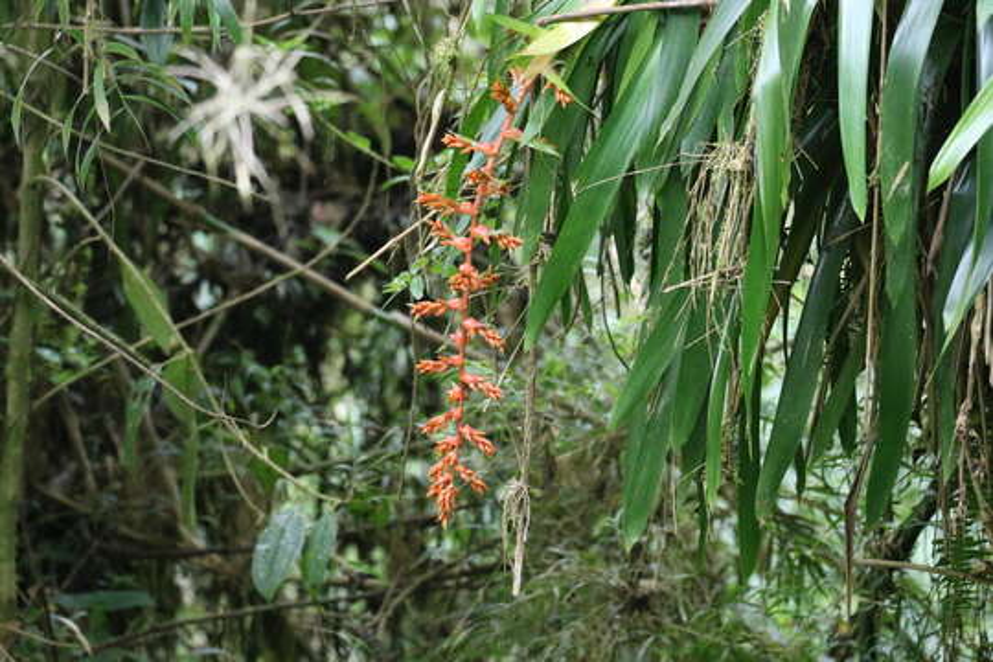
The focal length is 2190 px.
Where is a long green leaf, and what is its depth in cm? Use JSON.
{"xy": [613, 162], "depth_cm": 274.0}
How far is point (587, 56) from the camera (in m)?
2.884
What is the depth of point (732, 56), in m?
2.748
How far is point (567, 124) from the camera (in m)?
2.924
